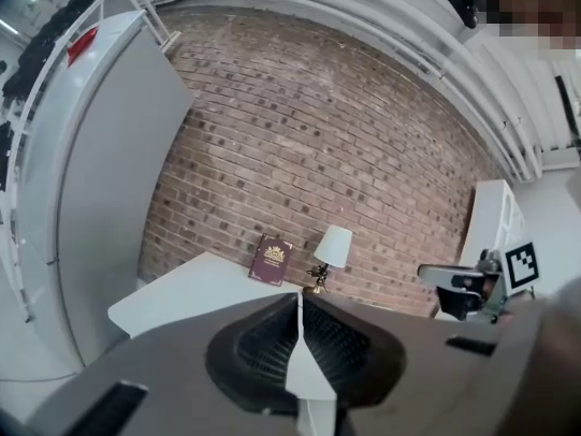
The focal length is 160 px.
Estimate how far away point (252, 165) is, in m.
0.808
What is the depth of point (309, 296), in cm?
9.8
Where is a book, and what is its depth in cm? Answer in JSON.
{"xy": [272, 255], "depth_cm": 75.6}
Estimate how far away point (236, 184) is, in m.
0.803
